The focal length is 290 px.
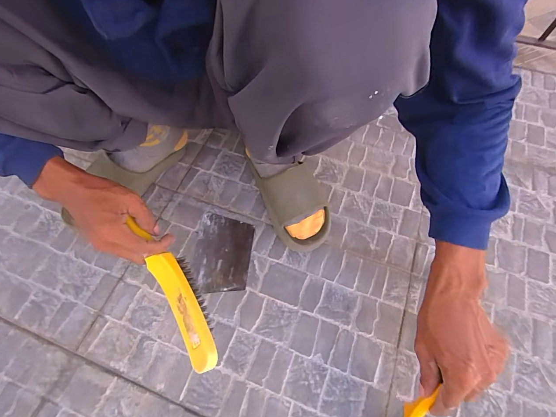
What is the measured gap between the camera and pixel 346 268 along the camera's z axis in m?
0.490

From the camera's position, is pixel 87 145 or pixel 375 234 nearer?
pixel 87 145

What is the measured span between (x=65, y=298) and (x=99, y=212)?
9.69 inches

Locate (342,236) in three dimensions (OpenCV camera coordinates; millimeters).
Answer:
(115, 51, 517)

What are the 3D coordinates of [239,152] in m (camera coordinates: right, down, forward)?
(-0.081, -0.118, 0.603)

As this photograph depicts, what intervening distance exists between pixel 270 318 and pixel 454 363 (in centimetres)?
25.2

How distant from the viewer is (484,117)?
0.299m

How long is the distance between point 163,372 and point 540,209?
70.2 cm

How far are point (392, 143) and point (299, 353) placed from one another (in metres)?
0.449

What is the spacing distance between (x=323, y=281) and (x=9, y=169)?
437mm

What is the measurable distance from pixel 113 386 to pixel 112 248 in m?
0.226

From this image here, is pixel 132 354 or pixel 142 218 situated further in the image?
pixel 132 354

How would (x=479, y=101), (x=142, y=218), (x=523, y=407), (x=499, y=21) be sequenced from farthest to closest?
(x=523, y=407), (x=142, y=218), (x=479, y=101), (x=499, y=21)

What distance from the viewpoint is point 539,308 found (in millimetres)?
456

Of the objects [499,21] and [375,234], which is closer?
[499,21]

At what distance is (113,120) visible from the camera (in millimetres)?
367

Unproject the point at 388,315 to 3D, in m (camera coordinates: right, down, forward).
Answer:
(0.174, 0.168, 0.454)

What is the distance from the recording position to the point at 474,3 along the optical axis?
0.203 m

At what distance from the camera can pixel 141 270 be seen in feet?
1.606

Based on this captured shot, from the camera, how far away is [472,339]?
0.296m

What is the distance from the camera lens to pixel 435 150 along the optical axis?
32.9 centimetres

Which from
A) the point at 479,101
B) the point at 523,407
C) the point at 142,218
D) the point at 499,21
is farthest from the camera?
the point at 523,407

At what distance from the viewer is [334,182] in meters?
0.567
